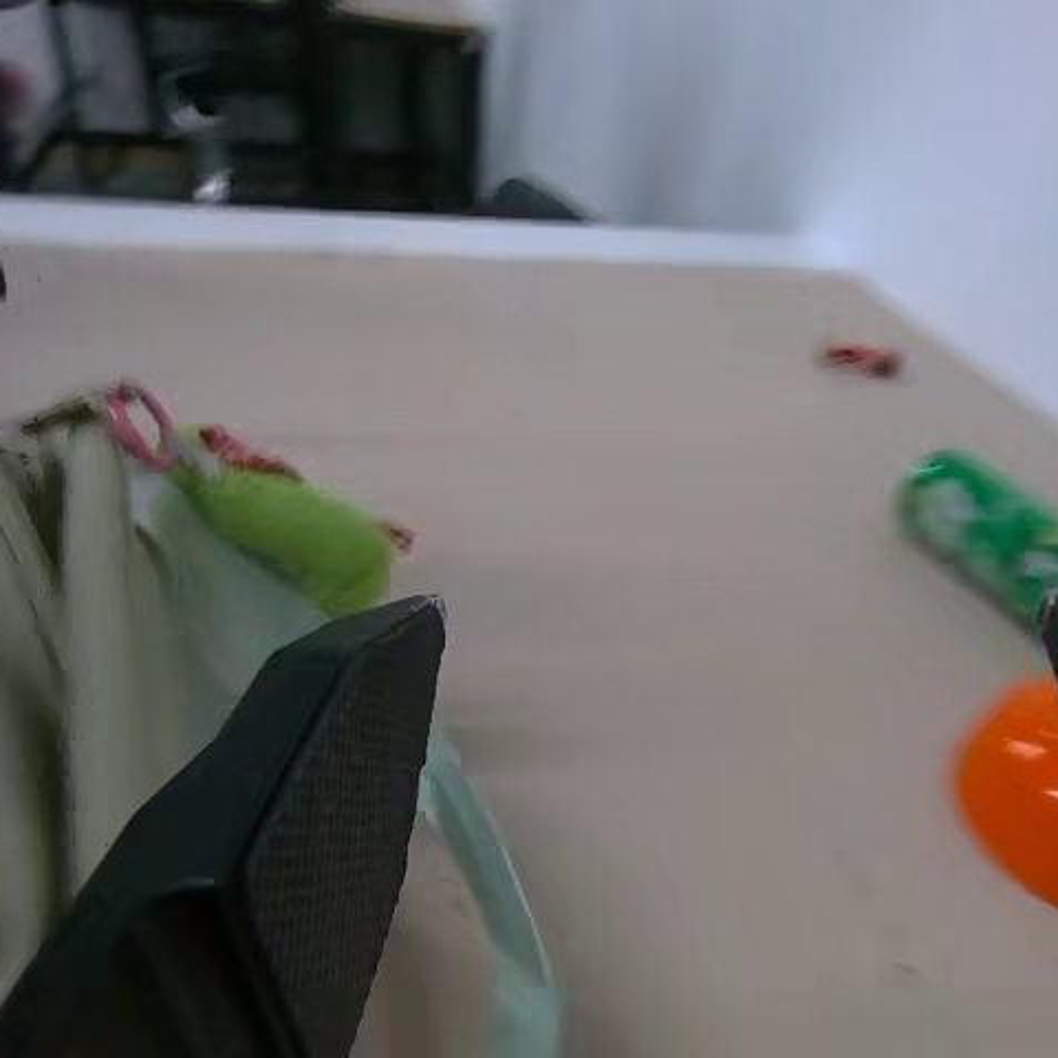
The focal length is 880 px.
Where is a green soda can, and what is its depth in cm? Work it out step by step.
Position in the image: (1017, 549)
Edges: (993, 597), (1052, 511)
Span in pixels = √((1052 − 993)² + (597 − 511)²) = 104 px
True span ≈ 5.4 cm
Depth = focal length × true span ÷ span in pixels = 880 × 5.4 ÷ 104 = 45.7 cm
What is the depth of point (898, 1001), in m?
0.287
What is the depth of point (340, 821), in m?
0.070
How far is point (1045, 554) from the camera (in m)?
0.440
